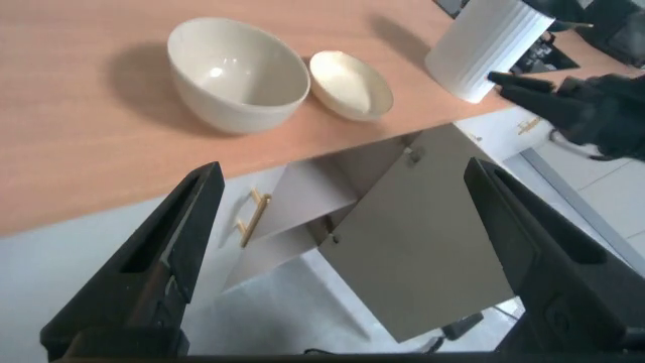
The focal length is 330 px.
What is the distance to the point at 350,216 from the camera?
0.937m

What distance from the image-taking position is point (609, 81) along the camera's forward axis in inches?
13.09

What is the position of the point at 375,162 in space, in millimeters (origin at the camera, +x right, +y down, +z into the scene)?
(139, -55, 827)

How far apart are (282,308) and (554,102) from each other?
928 mm

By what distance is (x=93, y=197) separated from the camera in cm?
23.6

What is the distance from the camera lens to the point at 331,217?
1.010 meters

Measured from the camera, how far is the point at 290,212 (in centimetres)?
78.4

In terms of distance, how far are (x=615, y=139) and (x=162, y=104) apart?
1.504 ft

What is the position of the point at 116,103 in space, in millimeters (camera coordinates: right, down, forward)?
(-187, -75, 299)

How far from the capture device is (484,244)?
0.695 m

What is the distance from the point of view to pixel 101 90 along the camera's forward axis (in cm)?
30.2

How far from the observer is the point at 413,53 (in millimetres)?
761

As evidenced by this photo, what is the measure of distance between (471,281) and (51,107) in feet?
2.635

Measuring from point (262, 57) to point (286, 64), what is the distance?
1.28 inches

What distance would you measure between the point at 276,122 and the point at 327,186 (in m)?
0.552

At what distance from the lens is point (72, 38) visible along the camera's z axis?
1.080ft

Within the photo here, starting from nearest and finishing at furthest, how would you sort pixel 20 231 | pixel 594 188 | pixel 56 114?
pixel 20 231 → pixel 56 114 → pixel 594 188

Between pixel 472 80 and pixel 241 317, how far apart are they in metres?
0.874

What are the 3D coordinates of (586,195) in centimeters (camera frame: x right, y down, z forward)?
(182.5, 7.3, 221.1)

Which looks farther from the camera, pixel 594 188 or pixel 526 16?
pixel 594 188

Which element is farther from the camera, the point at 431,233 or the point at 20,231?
the point at 431,233

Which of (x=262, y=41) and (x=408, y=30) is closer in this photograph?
(x=262, y=41)

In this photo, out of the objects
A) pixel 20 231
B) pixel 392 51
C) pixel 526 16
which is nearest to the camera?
pixel 20 231
